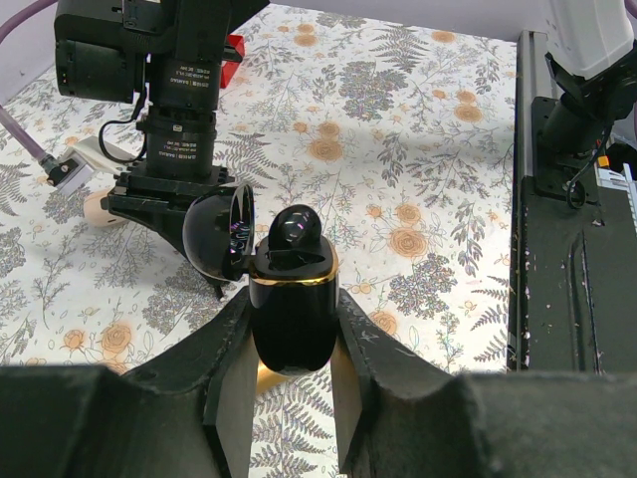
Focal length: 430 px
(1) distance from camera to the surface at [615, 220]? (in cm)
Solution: 49.7 centimetres
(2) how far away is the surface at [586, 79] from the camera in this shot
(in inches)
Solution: 17.9 inches
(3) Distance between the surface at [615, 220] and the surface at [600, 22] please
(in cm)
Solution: 21.4 centimetres
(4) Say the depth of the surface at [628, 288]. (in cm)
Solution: 44.1 centimetres
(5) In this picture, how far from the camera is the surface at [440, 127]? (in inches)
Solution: 23.4 inches
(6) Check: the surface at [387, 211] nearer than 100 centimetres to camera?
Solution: yes
